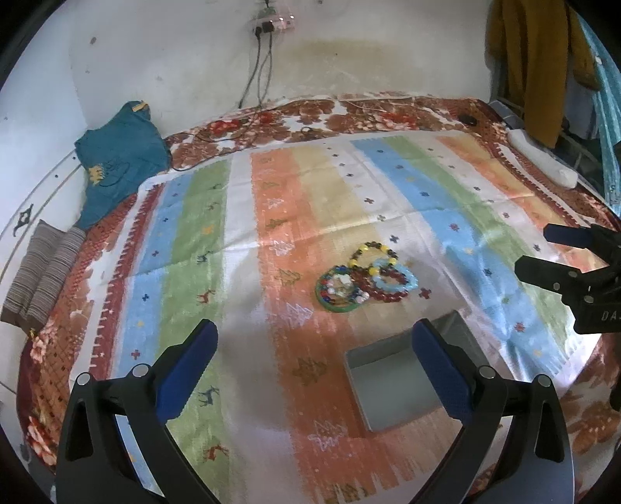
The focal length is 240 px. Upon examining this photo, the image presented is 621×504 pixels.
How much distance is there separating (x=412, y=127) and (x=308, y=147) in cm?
44.7

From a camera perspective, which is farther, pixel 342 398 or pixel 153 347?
pixel 153 347

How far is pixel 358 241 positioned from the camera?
0.405m

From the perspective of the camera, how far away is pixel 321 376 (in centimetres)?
26.2

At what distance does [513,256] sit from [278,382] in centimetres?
47.4

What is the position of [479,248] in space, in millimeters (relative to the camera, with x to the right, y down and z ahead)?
(314, -14, 375)

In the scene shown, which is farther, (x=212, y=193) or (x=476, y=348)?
(x=212, y=193)

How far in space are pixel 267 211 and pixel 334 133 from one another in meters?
0.457

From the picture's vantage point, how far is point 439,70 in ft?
2.566

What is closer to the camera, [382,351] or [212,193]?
[382,351]

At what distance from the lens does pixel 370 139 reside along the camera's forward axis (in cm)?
70.4

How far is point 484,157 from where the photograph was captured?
0.632 m

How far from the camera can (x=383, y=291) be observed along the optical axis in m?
0.334

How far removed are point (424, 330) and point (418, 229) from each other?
0.354 m

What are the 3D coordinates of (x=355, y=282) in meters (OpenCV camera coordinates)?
(0.060, 0.039, 0.350)

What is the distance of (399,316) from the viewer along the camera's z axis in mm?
311

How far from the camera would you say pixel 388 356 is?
10.55 inches

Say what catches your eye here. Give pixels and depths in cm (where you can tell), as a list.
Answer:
- folded striped cloth (42, 275)
- teal garment (120, 154)
- open grey metal box (392, 381): 24.7 cm
- floral blanket (388, 113): 80.9 cm
